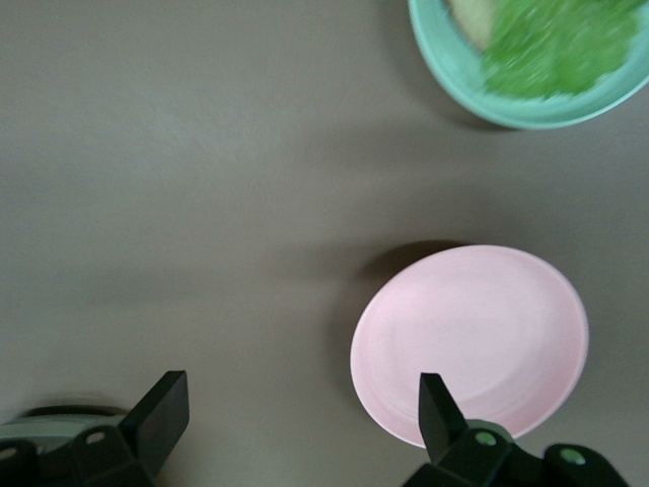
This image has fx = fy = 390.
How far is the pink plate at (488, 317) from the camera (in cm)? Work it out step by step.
Actual size ≈ 19.7 cm
Opposite edges: (350, 354), (587, 333)
Apparent size = √((587 - 350)² + (354 - 333)²) = 238 px
Distance = focal length · actual size / apparent size = 390 · 19.7 / 238 = 32.3 cm
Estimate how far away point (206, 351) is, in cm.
35.6
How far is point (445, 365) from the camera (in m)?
0.36
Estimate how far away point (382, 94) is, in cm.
29.9
